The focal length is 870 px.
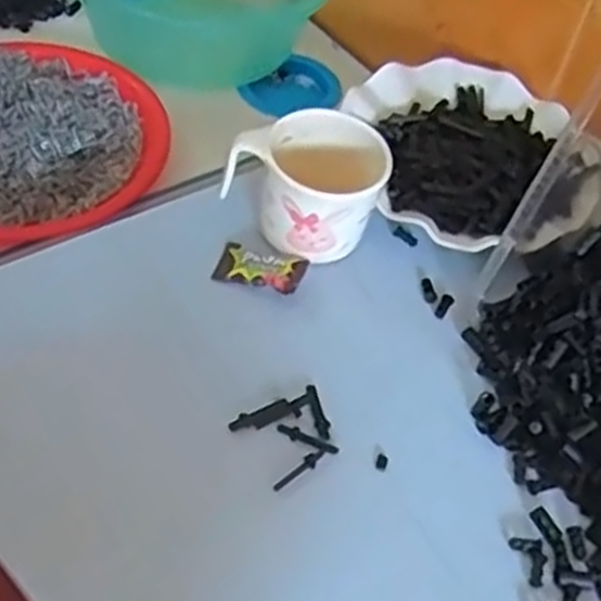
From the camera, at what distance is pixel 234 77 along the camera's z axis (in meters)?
0.78

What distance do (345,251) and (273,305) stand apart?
0.06 metres

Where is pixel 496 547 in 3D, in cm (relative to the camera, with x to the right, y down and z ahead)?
(10.1, 12.7, 46.0)

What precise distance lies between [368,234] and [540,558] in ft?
0.74

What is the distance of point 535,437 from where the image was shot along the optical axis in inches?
19.46

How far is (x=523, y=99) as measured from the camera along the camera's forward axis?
0.67m

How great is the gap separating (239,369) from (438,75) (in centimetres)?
30.9

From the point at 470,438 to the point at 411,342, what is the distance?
0.07 metres

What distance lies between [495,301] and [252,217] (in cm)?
16.5

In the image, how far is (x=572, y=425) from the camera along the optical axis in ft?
1.62

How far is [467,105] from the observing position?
0.66m

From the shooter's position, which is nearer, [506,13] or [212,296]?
[212,296]

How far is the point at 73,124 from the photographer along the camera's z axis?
67.7cm

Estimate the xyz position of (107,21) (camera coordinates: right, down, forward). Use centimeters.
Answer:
(-16.9, -24.5, 74.9)

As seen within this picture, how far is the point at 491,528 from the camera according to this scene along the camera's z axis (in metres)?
0.47

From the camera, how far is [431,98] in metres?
0.66

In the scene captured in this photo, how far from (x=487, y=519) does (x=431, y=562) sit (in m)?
0.04

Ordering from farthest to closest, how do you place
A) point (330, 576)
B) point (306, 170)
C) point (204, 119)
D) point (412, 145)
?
point (204, 119) → point (412, 145) → point (306, 170) → point (330, 576)

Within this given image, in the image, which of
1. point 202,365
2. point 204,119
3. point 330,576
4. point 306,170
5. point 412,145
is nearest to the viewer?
point 330,576

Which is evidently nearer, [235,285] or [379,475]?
[379,475]

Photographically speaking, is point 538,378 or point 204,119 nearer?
point 538,378

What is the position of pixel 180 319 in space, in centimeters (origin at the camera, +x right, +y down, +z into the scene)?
(-7.1, 1.1, 51.4)

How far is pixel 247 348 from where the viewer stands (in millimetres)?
507
